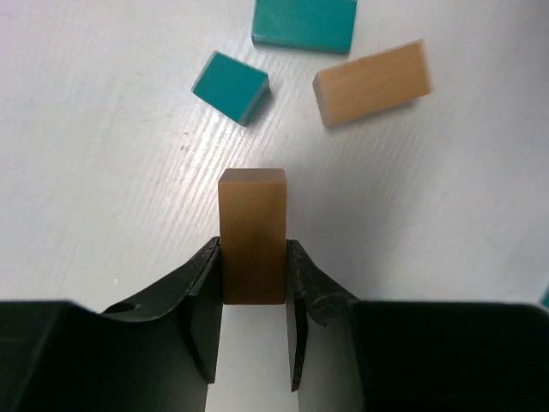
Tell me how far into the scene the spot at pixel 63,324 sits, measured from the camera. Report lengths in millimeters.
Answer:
roughly 34 millimeters
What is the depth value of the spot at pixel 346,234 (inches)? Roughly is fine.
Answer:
roughly 8 inches
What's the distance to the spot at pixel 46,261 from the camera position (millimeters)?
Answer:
roughly 205 millimeters
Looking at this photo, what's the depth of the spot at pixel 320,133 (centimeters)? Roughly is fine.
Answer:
roughly 19 centimeters
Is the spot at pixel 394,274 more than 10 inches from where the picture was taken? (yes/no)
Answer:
no
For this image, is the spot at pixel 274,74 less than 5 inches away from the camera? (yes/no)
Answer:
no
